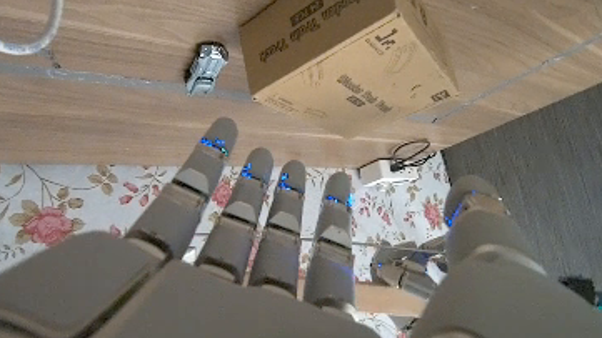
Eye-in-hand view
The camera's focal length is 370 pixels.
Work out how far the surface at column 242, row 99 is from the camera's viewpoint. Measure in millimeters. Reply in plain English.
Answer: The z-distance from the camera to the surface at column 242, row 99 is 488 mm.
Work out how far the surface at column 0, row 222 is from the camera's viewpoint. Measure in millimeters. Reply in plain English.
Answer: The z-distance from the camera to the surface at column 0, row 222 is 522 mm.
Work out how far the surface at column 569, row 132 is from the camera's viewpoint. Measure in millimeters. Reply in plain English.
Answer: The z-distance from the camera to the surface at column 569, row 132 is 1743 mm.
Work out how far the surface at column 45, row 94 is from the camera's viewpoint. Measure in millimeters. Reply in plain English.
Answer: The z-distance from the camera to the surface at column 45, row 94 is 394 mm.
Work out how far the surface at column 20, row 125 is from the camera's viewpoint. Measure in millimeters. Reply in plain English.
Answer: The z-distance from the camera to the surface at column 20, row 125 is 441 mm.
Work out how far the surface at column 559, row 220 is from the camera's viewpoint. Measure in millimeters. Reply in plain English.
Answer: The z-distance from the camera to the surface at column 559, row 220 is 1760 mm.
